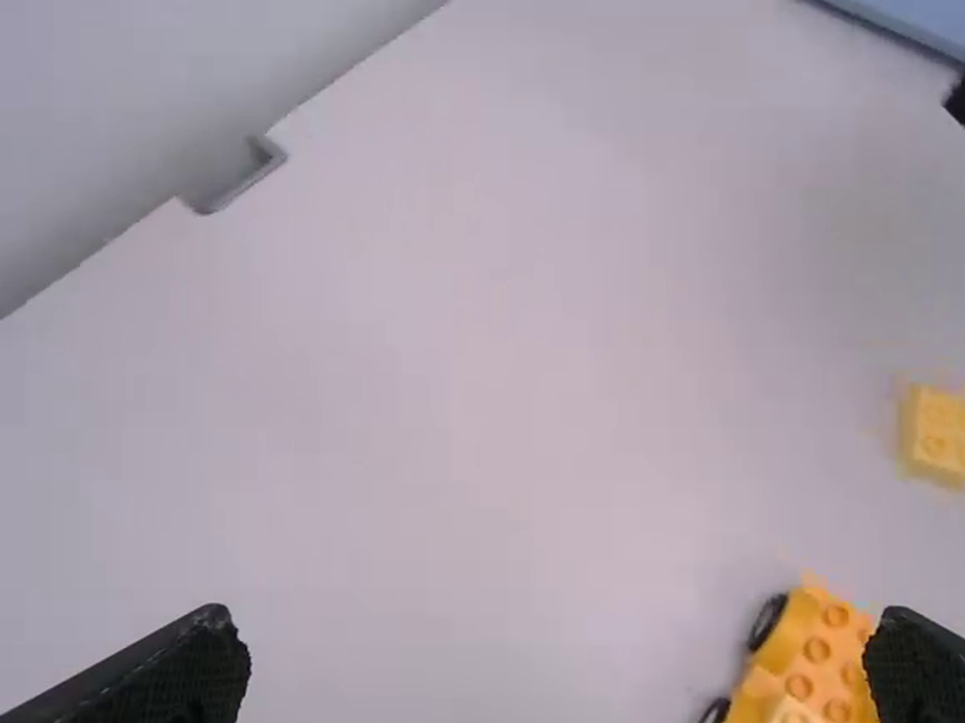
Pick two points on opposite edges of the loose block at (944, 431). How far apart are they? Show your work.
Actual size ≈ 4.5 cm
Endpoints: (944, 389), (944, 486)
Apparent size = 486 - 389 = 97 px
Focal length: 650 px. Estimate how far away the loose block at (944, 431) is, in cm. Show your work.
Distance from the camera = focal length · actual size / apparent size = 650 · 4.5 / 97 = 30.2 cm
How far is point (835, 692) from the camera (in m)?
0.245
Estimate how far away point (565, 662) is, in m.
0.272
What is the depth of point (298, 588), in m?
0.288
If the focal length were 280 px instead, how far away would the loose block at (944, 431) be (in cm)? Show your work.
Distance from the camera = focal length · actual size / apparent size = 280 · 4.5 / 97 = 13.0 cm
